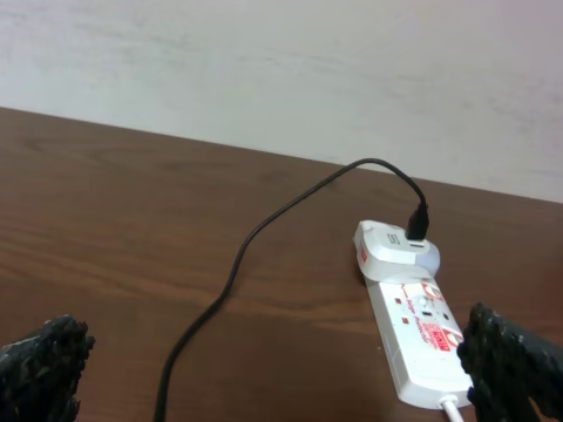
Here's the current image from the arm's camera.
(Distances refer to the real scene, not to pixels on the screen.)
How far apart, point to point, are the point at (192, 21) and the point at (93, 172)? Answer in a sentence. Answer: Taking depth into account, the point at (192, 21) and the point at (93, 172) are 25.0cm apart.
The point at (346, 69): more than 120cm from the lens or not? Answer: No.
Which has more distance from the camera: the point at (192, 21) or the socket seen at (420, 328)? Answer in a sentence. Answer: Of the socket seen at (420, 328) and the point at (192, 21), the one farther from the camera is the point at (192, 21).
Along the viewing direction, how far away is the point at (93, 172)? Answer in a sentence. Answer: The point at (93, 172) appears at a camera distance of 46.4cm.
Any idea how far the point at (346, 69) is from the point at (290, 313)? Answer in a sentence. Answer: The vector from the point at (346, 69) to the point at (290, 313) has a length of 38.2cm.
